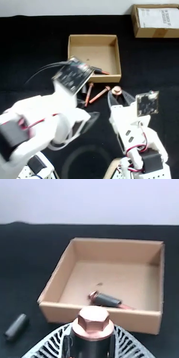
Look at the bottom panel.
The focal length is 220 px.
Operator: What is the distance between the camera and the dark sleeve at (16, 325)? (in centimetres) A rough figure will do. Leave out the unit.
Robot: 32
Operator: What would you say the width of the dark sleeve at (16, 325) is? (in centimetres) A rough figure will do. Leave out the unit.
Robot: 2
